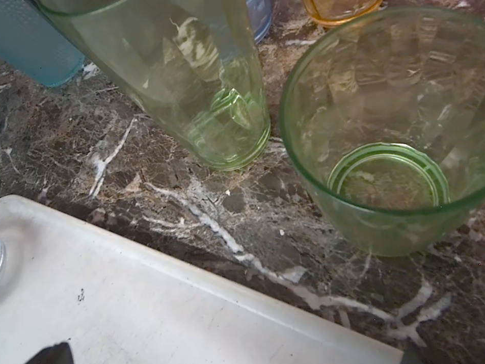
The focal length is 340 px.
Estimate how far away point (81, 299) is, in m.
0.23
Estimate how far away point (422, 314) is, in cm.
16.9
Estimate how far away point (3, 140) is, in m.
0.34
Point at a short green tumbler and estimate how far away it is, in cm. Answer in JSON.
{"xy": [412, 115], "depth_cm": 17.8}
